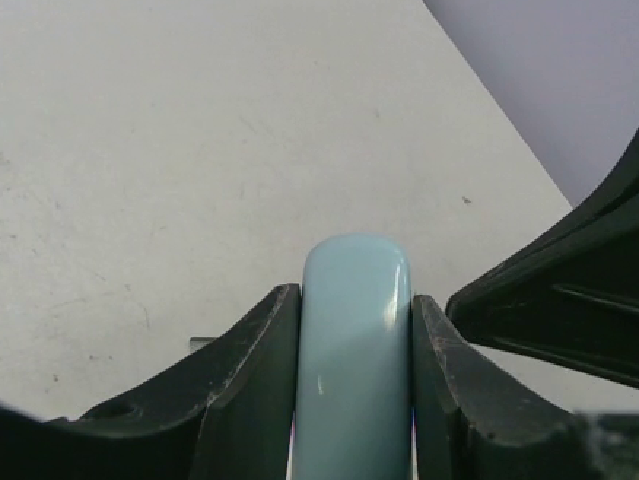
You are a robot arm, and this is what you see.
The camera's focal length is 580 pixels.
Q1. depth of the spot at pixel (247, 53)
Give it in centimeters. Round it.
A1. It's about 61cm away.

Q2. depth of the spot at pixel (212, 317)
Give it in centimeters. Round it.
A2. About 43cm from the camera.

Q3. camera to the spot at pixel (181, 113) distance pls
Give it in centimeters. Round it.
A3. About 53cm.

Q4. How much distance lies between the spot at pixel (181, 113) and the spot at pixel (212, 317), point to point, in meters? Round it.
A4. Approximately 0.20m.

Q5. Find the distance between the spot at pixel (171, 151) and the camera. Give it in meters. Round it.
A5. Around 0.50m.

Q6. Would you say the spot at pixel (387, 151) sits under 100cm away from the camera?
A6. Yes

